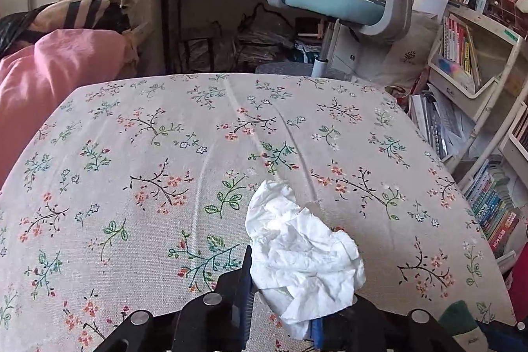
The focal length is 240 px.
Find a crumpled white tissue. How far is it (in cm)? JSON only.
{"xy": [301, 251], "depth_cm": 9.1}
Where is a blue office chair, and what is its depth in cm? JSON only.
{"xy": [339, 3], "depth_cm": 45.8}
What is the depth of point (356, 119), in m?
0.26
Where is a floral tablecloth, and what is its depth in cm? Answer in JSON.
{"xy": [151, 173], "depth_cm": 17.3}
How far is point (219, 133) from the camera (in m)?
0.21
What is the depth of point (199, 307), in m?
0.07
